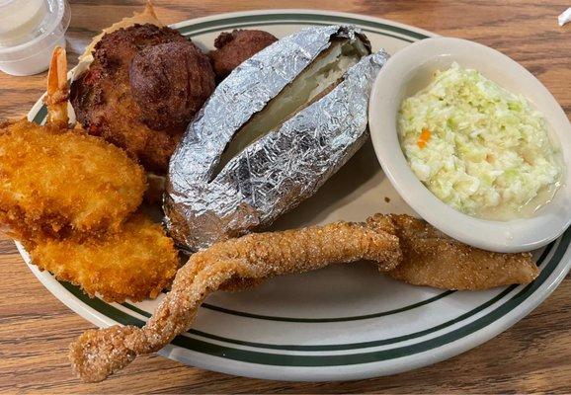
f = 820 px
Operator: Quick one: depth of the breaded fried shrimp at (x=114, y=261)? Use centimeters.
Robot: 37.7 cm
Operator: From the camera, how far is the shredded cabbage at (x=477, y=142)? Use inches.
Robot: 15.4 in
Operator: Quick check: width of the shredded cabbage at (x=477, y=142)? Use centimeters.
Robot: 7.9 cm
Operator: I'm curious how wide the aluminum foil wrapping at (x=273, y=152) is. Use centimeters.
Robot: 6.6 cm
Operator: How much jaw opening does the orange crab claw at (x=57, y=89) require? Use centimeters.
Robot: 1.0 cm
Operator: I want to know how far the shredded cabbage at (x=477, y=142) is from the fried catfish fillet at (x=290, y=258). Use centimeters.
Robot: 10.6 cm
